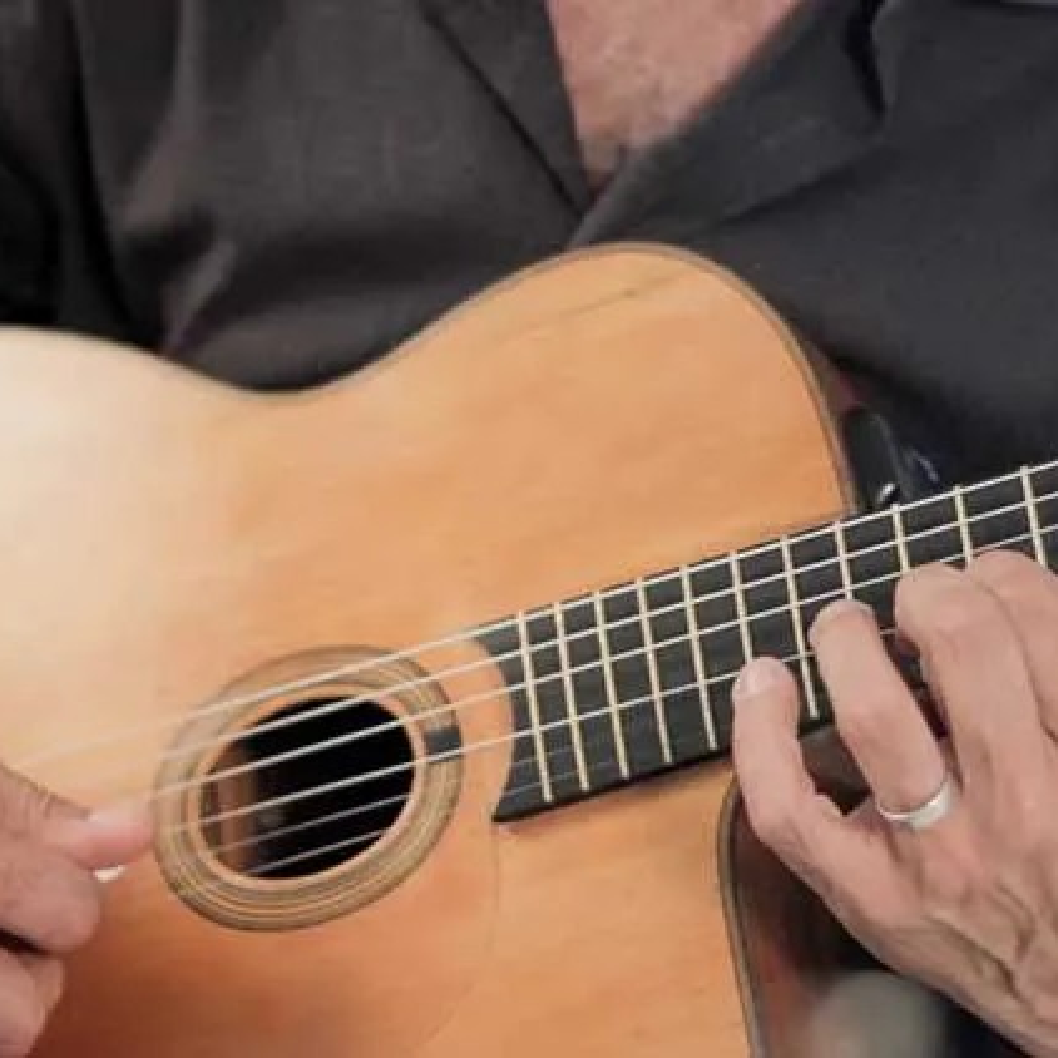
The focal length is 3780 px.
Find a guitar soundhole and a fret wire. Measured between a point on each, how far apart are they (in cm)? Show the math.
Guitar soundhole: pixel (307, 788), depth ≈ 108.8 cm
Fret wire: pixel (610, 688), depth ≈ 103.6 cm
Gap across the image ≈ 9.2 cm
Depth gap = 108.8 - 103.6 = 5.2 cm
Straight-line distance = sqrt(gap across the image^2 + depth gap^2) = sqrt(9.2^2 + 5.2^2) = 10.6 cm
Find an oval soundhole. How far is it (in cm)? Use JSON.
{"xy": [307, 788], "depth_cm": 108.8}
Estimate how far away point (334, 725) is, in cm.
108.1
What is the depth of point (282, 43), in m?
1.19
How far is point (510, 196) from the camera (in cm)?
116.0
